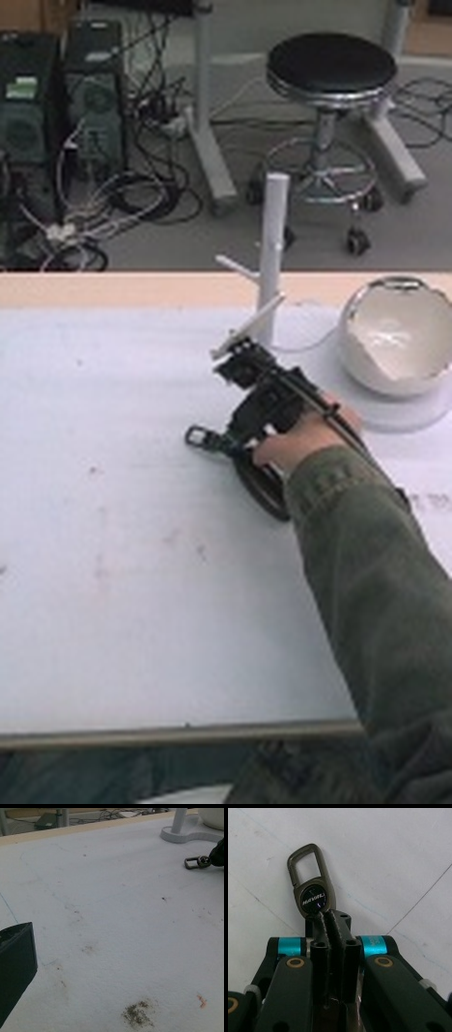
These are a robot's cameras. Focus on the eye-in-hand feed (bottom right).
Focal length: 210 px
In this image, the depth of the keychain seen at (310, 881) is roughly 0.10 m.
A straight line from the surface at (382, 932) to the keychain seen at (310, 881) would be 0.05 m long.
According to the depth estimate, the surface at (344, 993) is 0.08 m from the camera.
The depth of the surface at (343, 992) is 0.08 m.
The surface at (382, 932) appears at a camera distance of 0.12 m.
